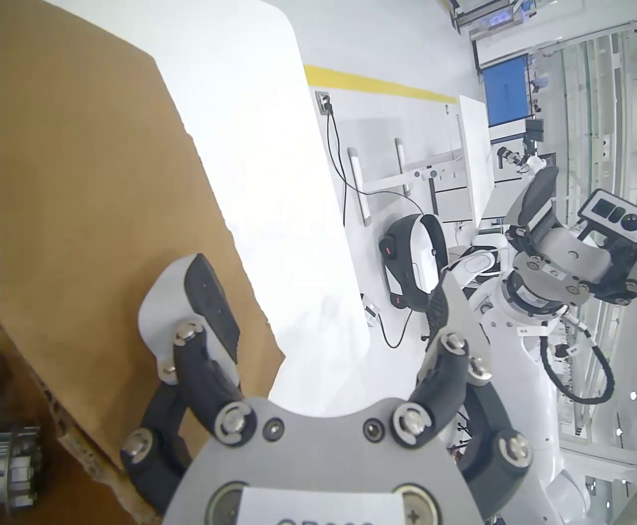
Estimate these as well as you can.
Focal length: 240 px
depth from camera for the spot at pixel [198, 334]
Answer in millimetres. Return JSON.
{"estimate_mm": 77}

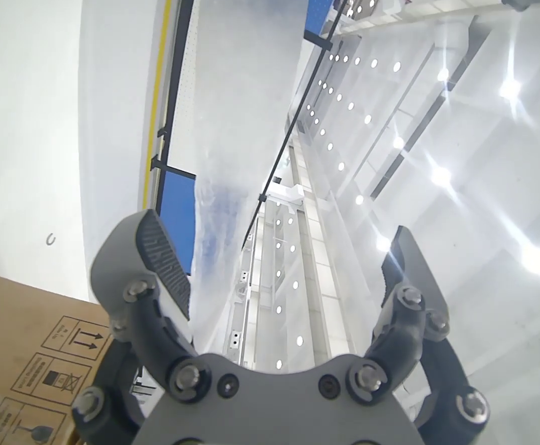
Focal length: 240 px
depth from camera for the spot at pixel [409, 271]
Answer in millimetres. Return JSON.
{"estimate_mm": 89}

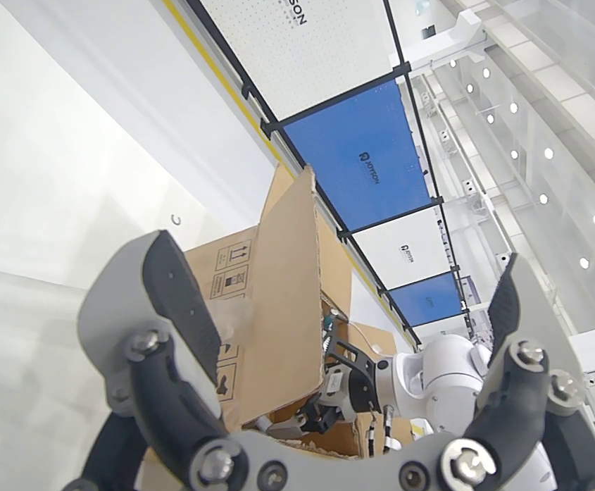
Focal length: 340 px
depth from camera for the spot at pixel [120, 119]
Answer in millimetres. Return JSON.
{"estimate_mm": 1404}

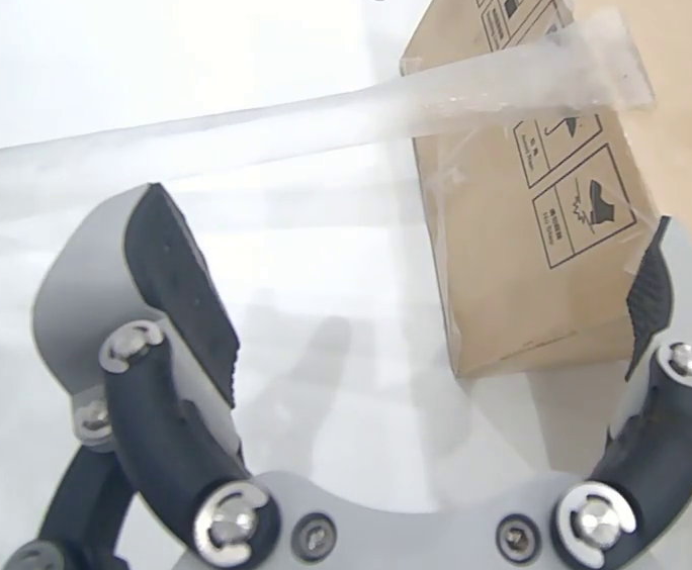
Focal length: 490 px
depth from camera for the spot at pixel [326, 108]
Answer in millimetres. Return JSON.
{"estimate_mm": 175}

